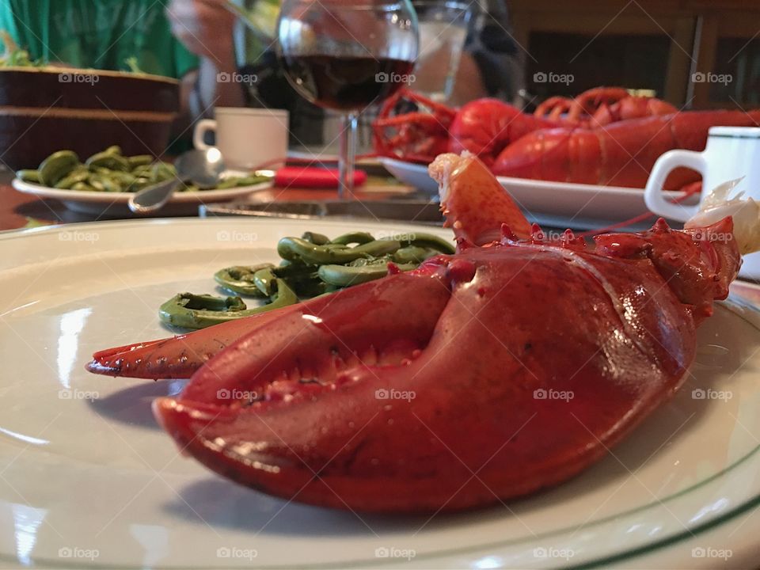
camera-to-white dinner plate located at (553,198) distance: 0.667 m
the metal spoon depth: 0.783 m
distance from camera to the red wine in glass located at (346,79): 0.734 m
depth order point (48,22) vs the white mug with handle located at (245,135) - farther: point (48,22)
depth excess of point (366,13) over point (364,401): 0.383 m
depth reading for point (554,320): 0.353 m
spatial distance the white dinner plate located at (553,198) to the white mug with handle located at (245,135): 0.404 m
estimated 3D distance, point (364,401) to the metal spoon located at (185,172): 0.494 m
